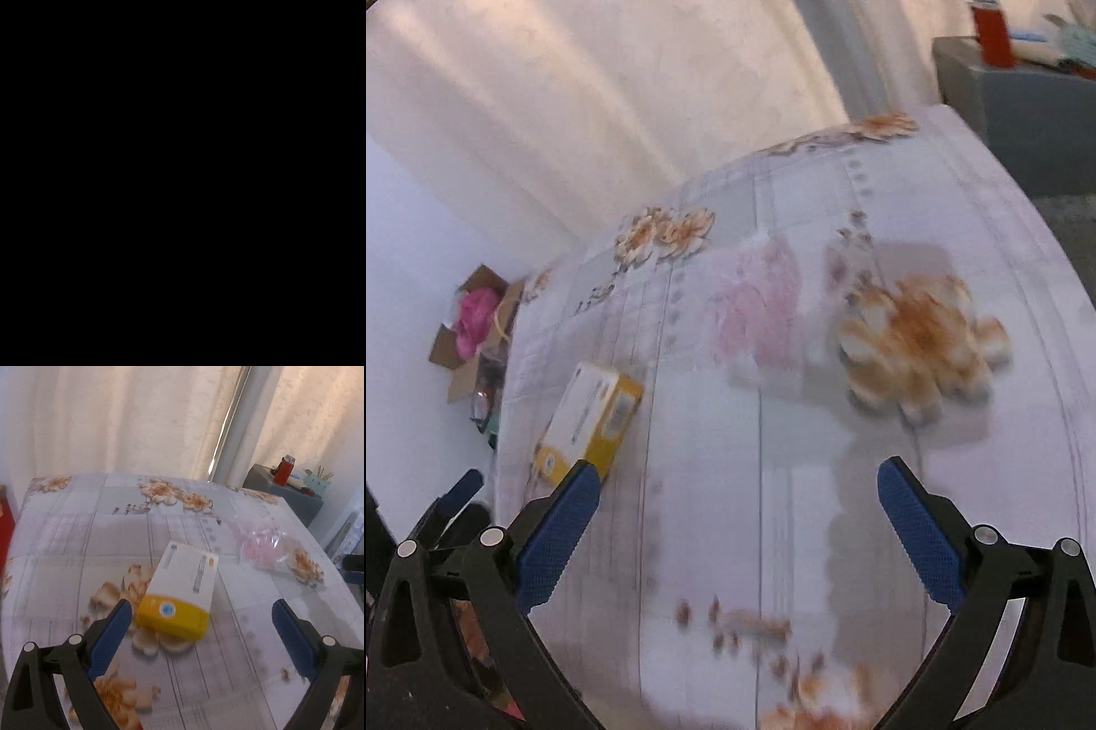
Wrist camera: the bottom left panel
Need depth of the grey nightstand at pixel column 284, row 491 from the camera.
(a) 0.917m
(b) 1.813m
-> (a)
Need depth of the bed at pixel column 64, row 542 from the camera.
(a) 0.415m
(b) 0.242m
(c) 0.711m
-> (b)
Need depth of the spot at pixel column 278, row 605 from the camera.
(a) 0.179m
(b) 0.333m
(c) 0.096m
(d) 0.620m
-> (c)
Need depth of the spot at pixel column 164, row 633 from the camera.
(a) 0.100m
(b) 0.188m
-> (b)
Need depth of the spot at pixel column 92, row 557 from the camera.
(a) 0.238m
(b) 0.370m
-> (a)
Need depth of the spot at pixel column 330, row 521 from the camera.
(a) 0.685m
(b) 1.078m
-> (b)
